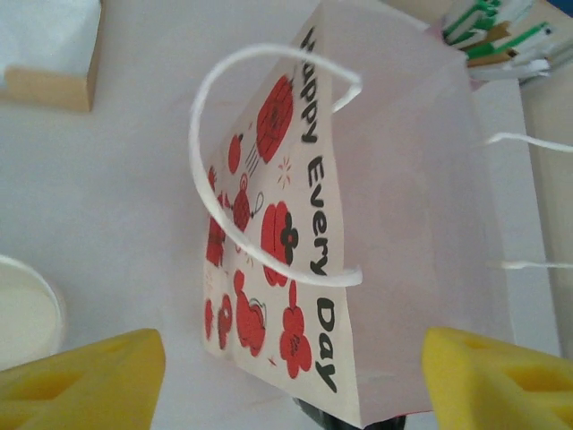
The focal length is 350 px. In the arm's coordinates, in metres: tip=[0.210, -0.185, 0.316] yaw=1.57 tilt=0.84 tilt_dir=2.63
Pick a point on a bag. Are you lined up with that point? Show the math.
Bag: at (374, 187)
Where the gripper would land if lowered straight down: (151, 319)
Error right in the image: about 0.136 m
Error up in the image: about 0.101 m
Image right, in the arm's axes = (cos(yaw), sin(yaw)) = (cos(1.57), sin(1.57)) = (0.001, 1.000)
Image up, in the arm's axes = (-sin(yaw), cos(yaw)) = (-1.000, 0.001)
Move = error right * image right + error up * image up = 0.136 * (0.001, 1.000) + 0.101 * (-1.000, 0.001) = (-0.101, 0.136) m
Goal = tip + move = (0.210, -0.185) + (-0.101, 0.136) = (0.109, -0.049) m
Distance to move = sqrt((-0.101)^2 + 0.136^2) = 0.169 m
Lined up (within 0.02 m)? 0.169 >= 0.02, so no
